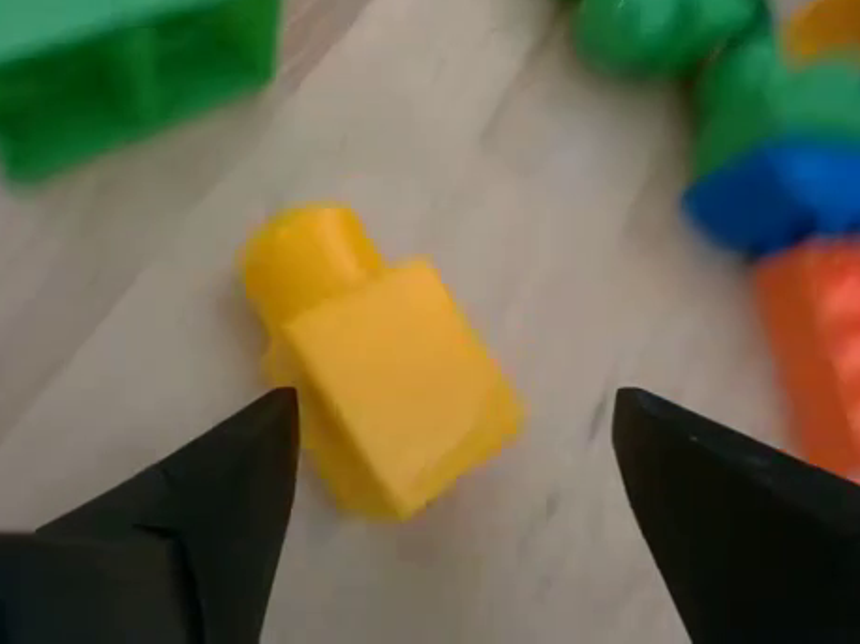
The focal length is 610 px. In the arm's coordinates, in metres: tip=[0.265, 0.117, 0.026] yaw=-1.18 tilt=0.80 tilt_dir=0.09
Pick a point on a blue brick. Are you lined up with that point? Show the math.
Blue brick: at (802, 190)
Going straight down, the gripper lands at: (458, 411)
Offset right in the picture: about 0.103 m
Offset up in the picture: about 0.069 m
Picture right, in the arm's axes = (cos(yaw), sin(yaw)) = (cos(-1.18), sin(-1.18)) = (0.381, -0.925)
Picture up, in the arm's axes = (-sin(yaw), cos(yaw)) = (0.925, 0.381)
Move = offset right * picture right + offset up * picture up = 0.103 * (0.381, -0.925) + 0.069 * (0.925, 0.381) = (0.103, -0.069) m
New position = tip + move = (0.265, 0.117) + (0.103, -0.069) = (0.368, 0.048) m
Distance to move = sqrt(0.103^2 + (-0.069)^2) = 0.124 m
Lined up (within 0.02 m)? 0.124 >= 0.02, so no
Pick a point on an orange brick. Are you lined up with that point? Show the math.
Orange brick: at (857, 372)
Going straight down, the gripper lands at: (458, 411)
Offset right in the picture: about 0.121 m
Offset up in the picture: about 0.023 m
Picture right, in the arm's axes = (cos(yaw), sin(yaw)) = (cos(-1.18), sin(-1.18)) = (0.381, -0.925)
Picture up, in the arm's axes = (-sin(yaw), cos(yaw)) = (0.925, 0.381)
Move = offset right * picture right + offset up * picture up = 0.121 * (0.381, -0.925) + 0.023 * (0.925, 0.381) = (0.067, -0.103) m
New position = tip + move = (0.265, 0.117) + (0.067, -0.103) = (0.332, 0.014) m
Distance to move = sqrt(0.067^2 + (-0.103)^2) = 0.123 m
Lined up (within 0.02 m)? 0.123 >= 0.02, so no
